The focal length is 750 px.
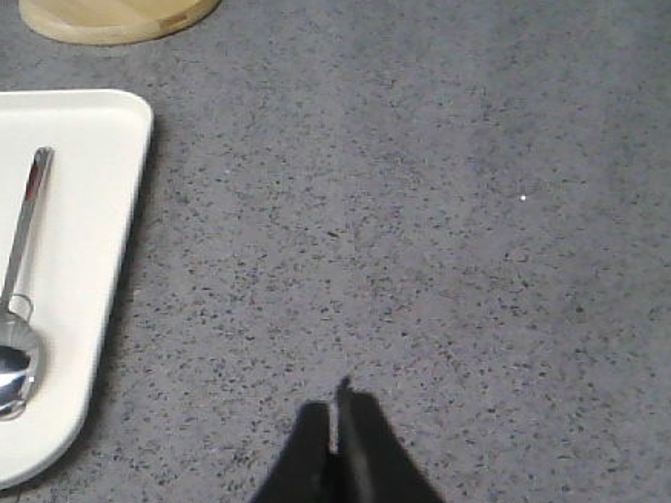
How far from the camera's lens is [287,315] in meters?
0.352

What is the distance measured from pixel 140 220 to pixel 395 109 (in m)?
0.172

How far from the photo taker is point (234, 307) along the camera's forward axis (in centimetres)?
35.6

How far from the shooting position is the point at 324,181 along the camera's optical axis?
0.421 m

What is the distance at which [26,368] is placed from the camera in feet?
1.069

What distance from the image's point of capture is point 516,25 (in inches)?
21.30

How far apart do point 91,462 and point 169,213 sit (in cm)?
14.7

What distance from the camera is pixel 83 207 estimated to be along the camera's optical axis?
0.406 metres

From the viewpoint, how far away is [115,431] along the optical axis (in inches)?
12.21

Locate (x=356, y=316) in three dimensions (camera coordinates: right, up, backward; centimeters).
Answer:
(1.0, -3.0, -35.1)

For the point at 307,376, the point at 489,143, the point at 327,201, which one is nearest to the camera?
the point at 307,376

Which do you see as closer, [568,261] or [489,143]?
[568,261]

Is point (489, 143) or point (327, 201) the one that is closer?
point (327, 201)

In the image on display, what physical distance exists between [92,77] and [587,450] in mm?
379

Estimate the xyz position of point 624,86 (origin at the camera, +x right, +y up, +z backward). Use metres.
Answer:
(0.183, 0.105, -0.484)

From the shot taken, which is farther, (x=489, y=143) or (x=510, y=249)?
(x=489, y=143)

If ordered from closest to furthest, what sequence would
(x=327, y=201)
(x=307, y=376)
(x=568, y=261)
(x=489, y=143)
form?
1. (x=307, y=376)
2. (x=568, y=261)
3. (x=327, y=201)
4. (x=489, y=143)

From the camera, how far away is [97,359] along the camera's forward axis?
12.70 inches

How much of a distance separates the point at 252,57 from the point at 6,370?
279mm

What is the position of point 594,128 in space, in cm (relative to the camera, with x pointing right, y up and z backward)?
(15.4, 7.3, -45.3)

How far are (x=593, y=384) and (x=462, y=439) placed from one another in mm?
64

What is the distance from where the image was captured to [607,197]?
1.341ft

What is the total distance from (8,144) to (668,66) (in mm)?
417
